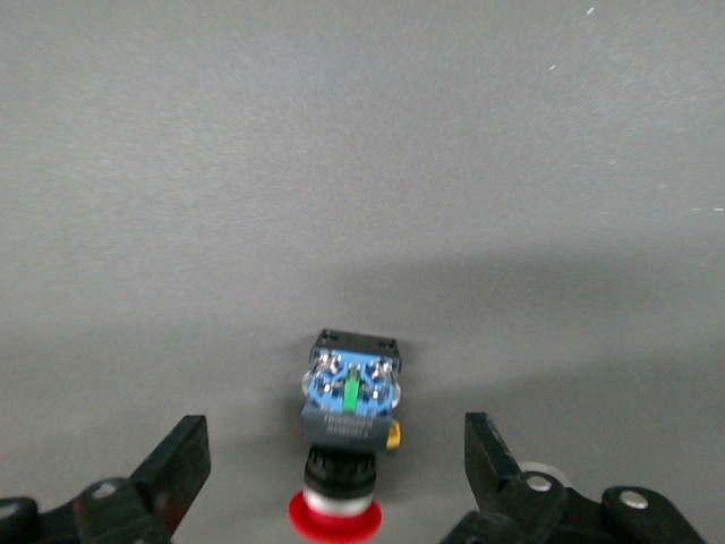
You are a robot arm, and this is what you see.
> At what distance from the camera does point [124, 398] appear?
Looks like 19.9 cm.
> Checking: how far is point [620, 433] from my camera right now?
19.9 cm from the camera.
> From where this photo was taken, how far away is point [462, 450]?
Estimated at 20.1 cm.
